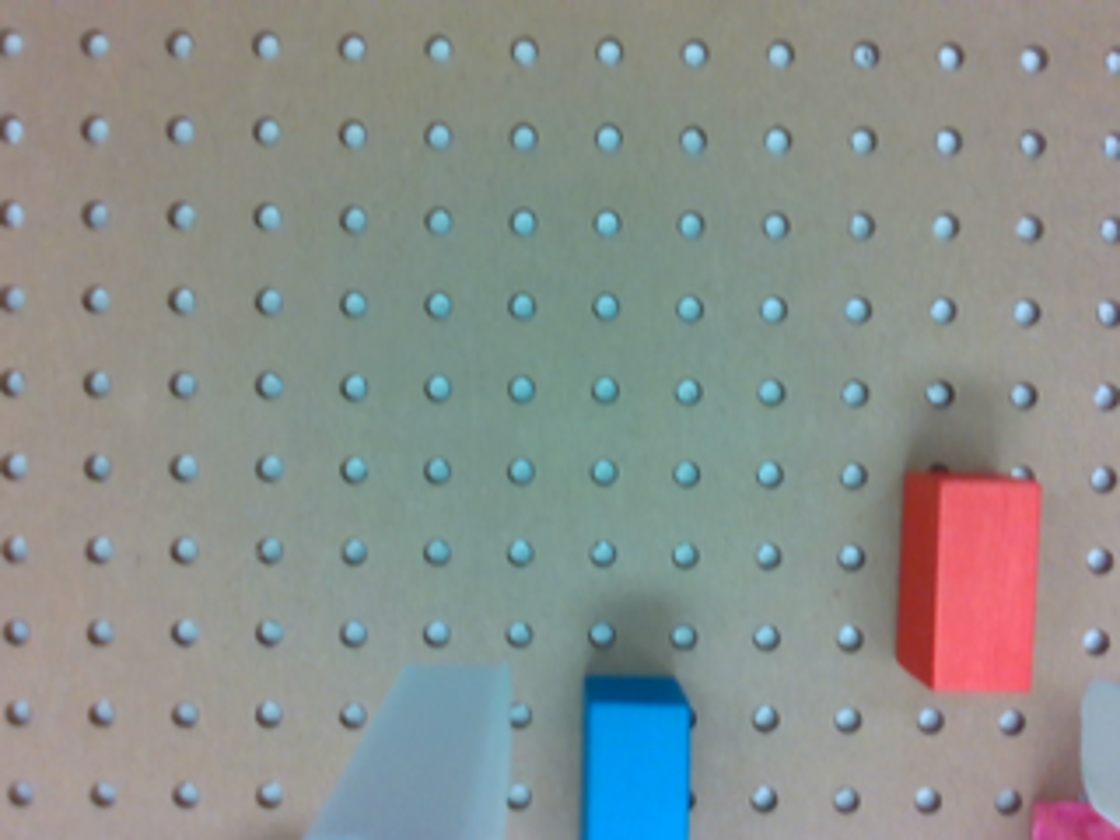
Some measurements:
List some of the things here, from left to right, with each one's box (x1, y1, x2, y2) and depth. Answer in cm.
- blue block: [584, 676, 693, 840]; 30.1 cm
- red block: [896, 472, 1043, 693]; 29.9 cm

